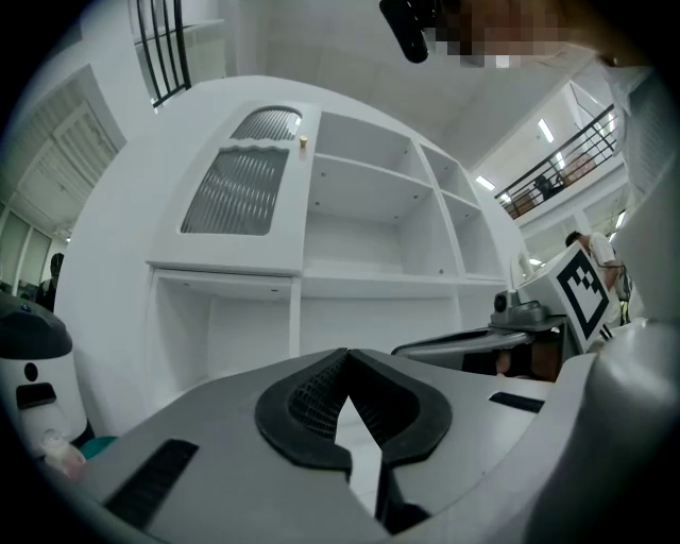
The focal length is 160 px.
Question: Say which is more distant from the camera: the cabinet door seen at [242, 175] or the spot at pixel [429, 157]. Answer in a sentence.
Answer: Of the cabinet door seen at [242, 175] and the spot at pixel [429, 157], the more distant from the viewpoint is the spot at pixel [429, 157].

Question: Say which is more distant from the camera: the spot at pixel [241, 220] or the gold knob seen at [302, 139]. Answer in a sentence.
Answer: Of the spot at pixel [241, 220] and the gold knob seen at [302, 139], the more distant from the viewpoint is the gold knob seen at [302, 139].

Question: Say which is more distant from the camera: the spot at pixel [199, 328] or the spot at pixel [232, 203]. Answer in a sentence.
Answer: Of the spot at pixel [199, 328] and the spot at pixel [232, 203], the more distant from the viewpoint is the spot at pixel [199, 328].

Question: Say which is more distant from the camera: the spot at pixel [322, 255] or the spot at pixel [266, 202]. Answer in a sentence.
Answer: Of the spot at pixel [322, 255] and the spot at pixel [266, 202], the more distant from the viewpoint is the spot at pixel [322, 255].

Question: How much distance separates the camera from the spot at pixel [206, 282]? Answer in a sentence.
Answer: The spot at pixel [206, 282] is at a depth of 23.0 cm.

